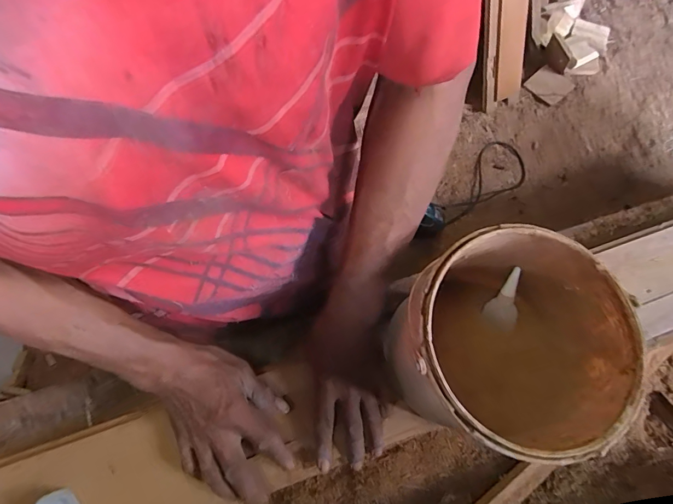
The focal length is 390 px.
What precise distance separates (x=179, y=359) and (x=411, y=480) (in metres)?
0.661

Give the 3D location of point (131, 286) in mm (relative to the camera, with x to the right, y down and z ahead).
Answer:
(-181, 30, 340)

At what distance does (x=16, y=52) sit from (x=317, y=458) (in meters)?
0.415

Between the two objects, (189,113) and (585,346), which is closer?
(189,113)

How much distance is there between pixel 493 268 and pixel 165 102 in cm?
37.0

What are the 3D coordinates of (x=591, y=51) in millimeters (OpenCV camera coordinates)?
(1044, -822, 1579)

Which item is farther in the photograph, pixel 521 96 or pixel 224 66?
pixel 521 96

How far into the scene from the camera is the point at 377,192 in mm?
340

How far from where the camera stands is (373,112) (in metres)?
0.341

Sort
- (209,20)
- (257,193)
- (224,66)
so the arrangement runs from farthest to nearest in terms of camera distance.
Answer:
(257,193)
(224,66)
(209,20)

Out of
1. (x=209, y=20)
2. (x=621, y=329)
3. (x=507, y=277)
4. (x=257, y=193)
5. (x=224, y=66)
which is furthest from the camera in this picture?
(x=507, y=277)

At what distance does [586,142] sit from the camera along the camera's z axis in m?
1.541

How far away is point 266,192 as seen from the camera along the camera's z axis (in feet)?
0.972

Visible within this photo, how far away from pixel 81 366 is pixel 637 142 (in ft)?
7.148

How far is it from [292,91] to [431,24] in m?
0.104

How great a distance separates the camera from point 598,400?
0.334m

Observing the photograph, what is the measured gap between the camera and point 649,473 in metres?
0.766

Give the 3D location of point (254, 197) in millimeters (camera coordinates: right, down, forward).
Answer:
(-63, -42, 295)

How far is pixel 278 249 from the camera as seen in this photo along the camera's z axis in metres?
0.367

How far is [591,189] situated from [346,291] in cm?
142.5

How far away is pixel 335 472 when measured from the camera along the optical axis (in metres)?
0.866

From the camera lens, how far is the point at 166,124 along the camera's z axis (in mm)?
192

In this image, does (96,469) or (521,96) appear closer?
(96,469)
